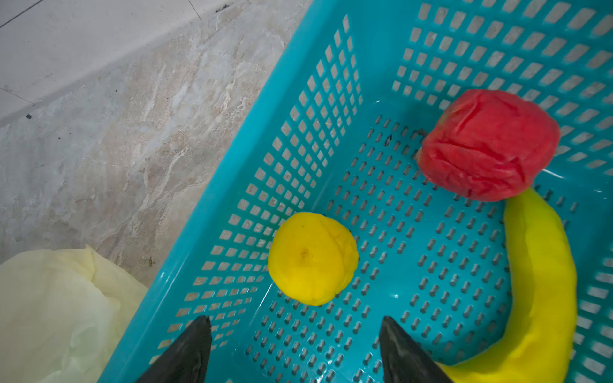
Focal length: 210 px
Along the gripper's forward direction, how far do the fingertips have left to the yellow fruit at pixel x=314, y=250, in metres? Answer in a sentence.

In the pointing direction, the distance still to close between the jaws and the yellow fruit at pixel x=314, y=250 is 0.056 metres.

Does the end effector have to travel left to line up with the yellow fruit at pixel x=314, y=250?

no

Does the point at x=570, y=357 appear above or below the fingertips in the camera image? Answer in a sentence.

The point at x=570, y=357 appears below the fingertips in the camera image.

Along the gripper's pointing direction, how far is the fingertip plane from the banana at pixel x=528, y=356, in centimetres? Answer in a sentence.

Along where the gripper points, the separation between its tips and the banana at pixel x=528, y=356 is 1.7 centimetres.

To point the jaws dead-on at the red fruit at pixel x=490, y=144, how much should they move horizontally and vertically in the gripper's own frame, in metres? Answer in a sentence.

The sideways and vertical offset from the gripper's axis to the red fruit at pixel x=490, y=144 is 0.119 metres to the right and 0.059 metres up.

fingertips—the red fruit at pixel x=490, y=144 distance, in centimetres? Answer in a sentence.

The Euclidean distance from the gripper fingertips to the red fruit at pixel x=490, y=144 is 14.9 centimetres.

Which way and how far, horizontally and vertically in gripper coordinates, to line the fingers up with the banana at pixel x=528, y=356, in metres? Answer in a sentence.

To line the gripper up with the banana at pixel x=528, y=356 in its own frame, it should move 0.149 metres to the right and 0.055 metres down.

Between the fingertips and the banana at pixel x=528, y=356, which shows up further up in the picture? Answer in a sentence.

The fingertips are further up in the picture.

